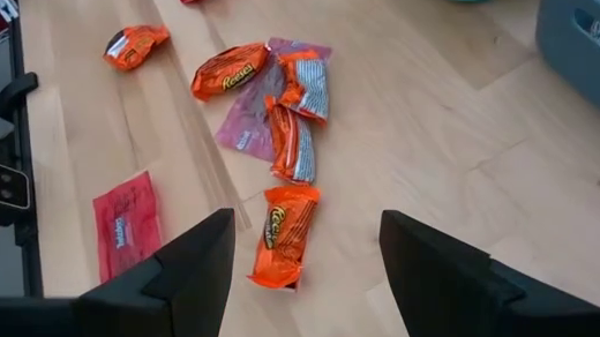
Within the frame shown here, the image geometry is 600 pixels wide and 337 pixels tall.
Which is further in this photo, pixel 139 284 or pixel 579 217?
pixel 579 217

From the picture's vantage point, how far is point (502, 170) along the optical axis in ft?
0.812

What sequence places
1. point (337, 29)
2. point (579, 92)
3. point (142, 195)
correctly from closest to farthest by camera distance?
point (579, 92) < point (142, 195) < point (337, 29)

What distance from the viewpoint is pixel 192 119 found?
330 mm

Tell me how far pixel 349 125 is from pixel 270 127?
6.1 centimetres

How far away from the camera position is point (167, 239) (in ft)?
0.945

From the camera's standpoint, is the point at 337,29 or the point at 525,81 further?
the point at 337,29

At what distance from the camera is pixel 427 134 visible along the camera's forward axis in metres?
0.269

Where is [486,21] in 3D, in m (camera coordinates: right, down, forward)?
(0.143, -0.113, 0.294)

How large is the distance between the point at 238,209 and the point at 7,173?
226mm

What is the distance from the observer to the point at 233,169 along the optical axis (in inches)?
11.73

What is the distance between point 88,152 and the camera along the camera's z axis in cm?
34.8

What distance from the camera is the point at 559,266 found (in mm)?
220

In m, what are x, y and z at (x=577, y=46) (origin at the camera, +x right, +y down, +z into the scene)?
(0.158, -0.070, 0.222)

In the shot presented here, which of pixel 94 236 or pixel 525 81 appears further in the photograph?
pixel 94 236

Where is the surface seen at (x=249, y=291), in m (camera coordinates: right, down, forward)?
(-0.035, 0.084, 0.257)

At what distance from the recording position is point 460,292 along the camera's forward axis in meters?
0.071

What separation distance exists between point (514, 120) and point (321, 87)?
0.440ft

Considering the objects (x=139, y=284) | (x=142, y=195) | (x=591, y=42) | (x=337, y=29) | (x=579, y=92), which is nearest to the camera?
(x=139, y=284)

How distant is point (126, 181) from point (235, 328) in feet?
0.523

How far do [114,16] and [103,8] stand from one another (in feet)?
0.100

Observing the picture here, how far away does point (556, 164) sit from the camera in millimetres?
241

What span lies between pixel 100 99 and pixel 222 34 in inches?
5.68
